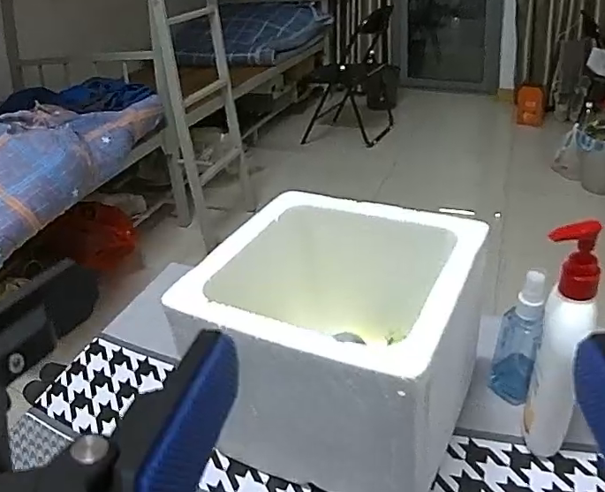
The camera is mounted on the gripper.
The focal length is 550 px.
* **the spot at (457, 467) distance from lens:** 0.390 m.
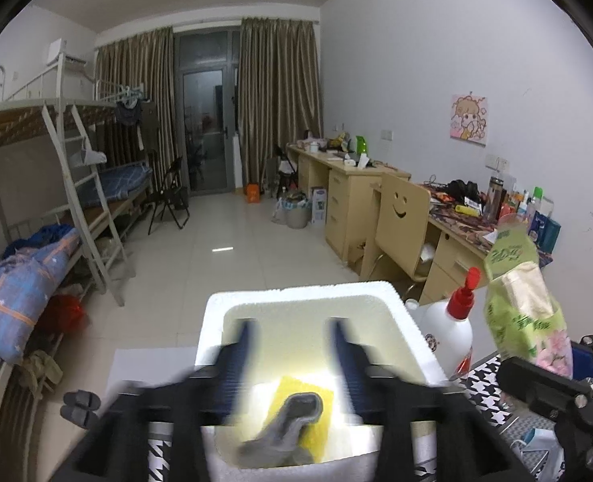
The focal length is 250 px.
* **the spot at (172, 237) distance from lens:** 2.311 m.
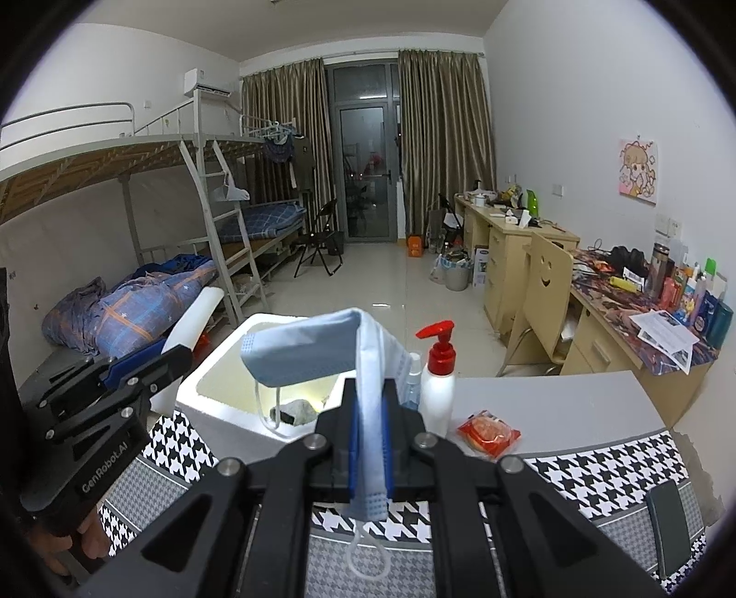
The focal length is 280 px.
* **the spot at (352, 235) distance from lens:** 3.944 m.
